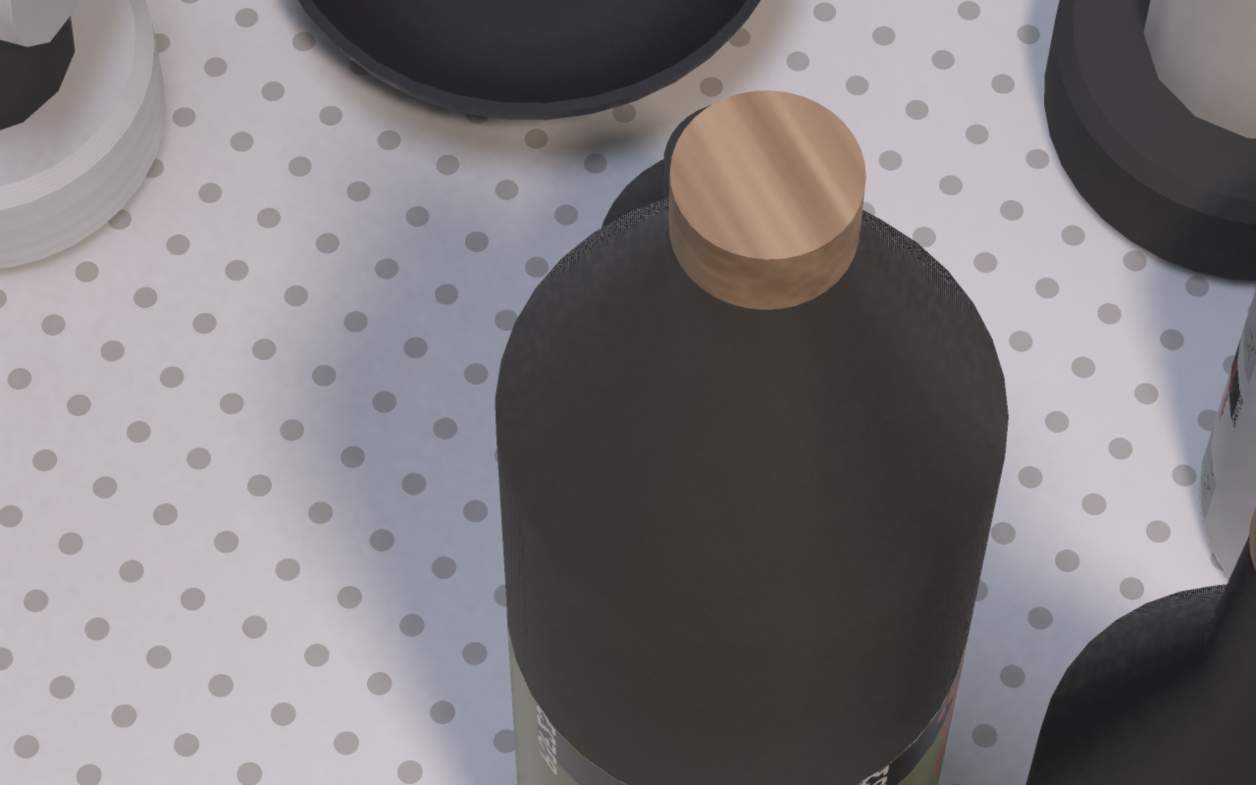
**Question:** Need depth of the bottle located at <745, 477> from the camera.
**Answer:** Somewhere near 24.0 inches.

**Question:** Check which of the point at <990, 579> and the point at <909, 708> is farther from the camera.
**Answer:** The point at <990, 579>, by depth.

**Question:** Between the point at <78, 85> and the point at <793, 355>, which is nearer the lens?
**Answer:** The point at <793, 355>, by the look of it.

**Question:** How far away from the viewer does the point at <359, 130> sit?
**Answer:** I'd estimate 37.2 inches.

